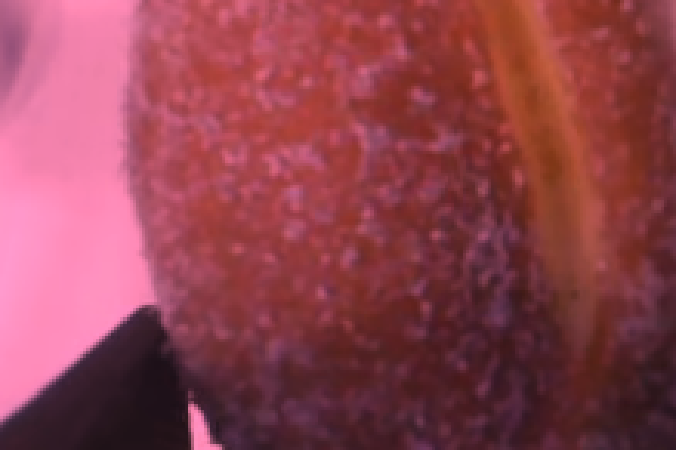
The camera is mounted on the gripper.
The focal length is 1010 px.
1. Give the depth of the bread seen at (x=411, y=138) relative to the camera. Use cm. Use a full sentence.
In camera coordinates, the bread seen at (x=411, y=138) has a depth of 9.3 cm.
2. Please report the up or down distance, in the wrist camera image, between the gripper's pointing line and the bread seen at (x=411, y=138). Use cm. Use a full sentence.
The end-effector-frame vertical offset from the gripper line to the bread seen at (x=411, y=138) comes out to 3.3 cm up.
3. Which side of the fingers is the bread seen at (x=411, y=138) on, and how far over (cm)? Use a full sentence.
With respect to the gripper tips, the lateral displacement of the bread seen at (x=411, y=138) is 0.3 cm left.
